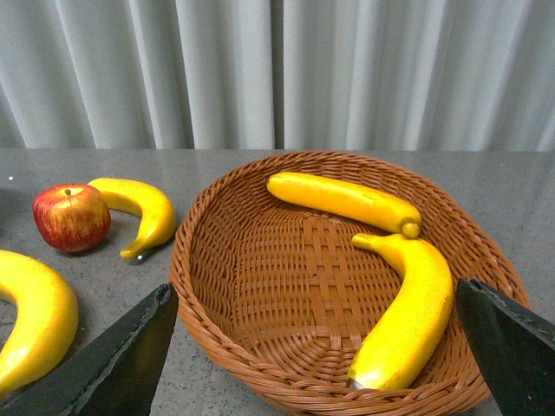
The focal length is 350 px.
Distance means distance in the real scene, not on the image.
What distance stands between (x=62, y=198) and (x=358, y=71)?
0.494m

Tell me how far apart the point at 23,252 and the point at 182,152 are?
0.331 meters

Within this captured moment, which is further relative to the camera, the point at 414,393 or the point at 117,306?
the point at 117,306

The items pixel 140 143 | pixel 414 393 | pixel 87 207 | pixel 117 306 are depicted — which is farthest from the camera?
pixel 140 143

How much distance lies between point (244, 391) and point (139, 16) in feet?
1.907

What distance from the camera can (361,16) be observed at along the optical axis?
1.809 feet

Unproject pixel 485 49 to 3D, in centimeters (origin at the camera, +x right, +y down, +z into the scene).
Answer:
(35.4, -27.8, 58.3)

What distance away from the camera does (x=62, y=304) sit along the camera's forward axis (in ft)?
0.860

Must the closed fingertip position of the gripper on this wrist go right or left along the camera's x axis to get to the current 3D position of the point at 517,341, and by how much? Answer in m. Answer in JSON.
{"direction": "right", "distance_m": 0.045}

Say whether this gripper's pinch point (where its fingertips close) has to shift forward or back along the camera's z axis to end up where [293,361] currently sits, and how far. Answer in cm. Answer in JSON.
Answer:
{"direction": "forward", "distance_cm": 14.5}

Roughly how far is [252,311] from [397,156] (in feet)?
1.508

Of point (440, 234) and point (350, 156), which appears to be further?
point (350, 156)

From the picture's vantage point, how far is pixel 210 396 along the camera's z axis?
233 mm

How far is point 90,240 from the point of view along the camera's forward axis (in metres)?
0.363

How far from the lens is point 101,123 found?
0.653m

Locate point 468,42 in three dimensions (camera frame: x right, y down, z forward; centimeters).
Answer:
(32.5, -28.9, 58.3)

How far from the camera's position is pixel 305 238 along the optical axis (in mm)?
377

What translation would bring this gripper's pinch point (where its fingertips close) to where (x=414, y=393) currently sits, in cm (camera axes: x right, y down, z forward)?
(5.9, 6.5, 6.6)

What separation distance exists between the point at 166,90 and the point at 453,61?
1.697 feet

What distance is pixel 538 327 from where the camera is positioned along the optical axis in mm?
74

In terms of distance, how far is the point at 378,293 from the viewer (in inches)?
11.94

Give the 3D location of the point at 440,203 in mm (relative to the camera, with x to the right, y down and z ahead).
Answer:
(161, -9, 340)

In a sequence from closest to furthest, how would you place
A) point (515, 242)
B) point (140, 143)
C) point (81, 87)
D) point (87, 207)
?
point (87, 207) < point (515, 242) < point (81, 87) < point (140, 143)

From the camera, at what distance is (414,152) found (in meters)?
0.647

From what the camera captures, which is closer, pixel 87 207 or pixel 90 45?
pixel 87 207

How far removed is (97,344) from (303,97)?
605mm

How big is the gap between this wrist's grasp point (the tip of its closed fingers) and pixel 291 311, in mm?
195
